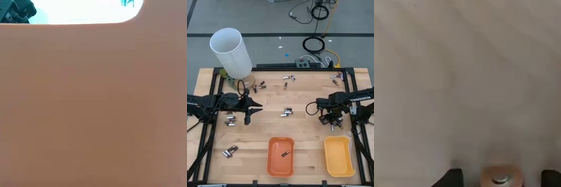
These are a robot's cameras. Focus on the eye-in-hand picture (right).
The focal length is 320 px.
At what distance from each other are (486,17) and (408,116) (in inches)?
1.41

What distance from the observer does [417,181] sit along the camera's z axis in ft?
0.344

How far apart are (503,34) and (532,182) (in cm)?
5.0

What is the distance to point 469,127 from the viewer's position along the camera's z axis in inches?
3.70

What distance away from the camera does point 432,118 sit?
0.093 metres

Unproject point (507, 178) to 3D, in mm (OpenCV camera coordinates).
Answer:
(12, 26, 97)

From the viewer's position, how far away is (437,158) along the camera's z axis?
10.0 cm

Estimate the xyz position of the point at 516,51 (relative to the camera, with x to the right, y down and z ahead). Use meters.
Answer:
(0.012, -0.011, 0.083)

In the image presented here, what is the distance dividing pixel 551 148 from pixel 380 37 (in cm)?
5.8

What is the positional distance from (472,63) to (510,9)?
0.053 ft

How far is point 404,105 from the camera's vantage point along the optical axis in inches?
3.61

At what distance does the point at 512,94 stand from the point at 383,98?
36mm

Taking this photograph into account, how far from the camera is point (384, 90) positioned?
90 mm

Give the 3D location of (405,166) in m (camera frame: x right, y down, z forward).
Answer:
(-0.020, 0.023, 0.102)

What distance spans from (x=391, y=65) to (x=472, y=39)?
2.2 centimetres

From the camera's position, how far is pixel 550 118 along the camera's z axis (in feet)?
0.300

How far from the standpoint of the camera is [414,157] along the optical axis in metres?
0.100

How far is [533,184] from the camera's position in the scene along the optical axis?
10.3cm
